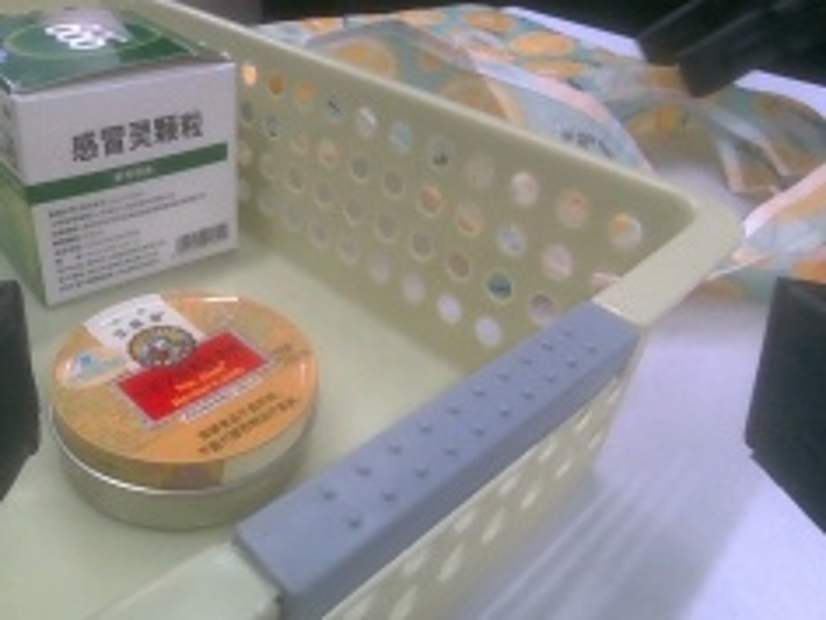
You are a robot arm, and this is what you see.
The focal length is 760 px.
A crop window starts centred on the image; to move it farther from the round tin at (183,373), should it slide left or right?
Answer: right
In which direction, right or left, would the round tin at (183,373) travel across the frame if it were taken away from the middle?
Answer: left
